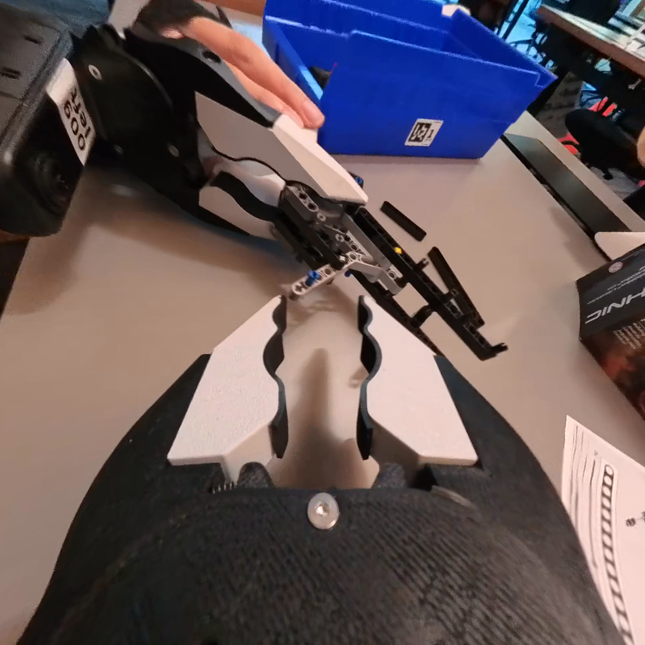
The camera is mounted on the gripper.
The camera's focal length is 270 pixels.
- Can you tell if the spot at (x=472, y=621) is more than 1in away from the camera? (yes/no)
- yes
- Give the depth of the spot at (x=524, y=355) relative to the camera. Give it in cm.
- About 22.6cm from the camera.
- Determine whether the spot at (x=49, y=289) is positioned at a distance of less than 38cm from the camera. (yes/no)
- yes
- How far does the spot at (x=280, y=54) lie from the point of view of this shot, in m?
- Around 0.312m.
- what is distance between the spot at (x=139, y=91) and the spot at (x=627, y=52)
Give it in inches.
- About 79.8in apart.
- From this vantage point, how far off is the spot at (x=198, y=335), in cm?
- Looks like 17.0cm.
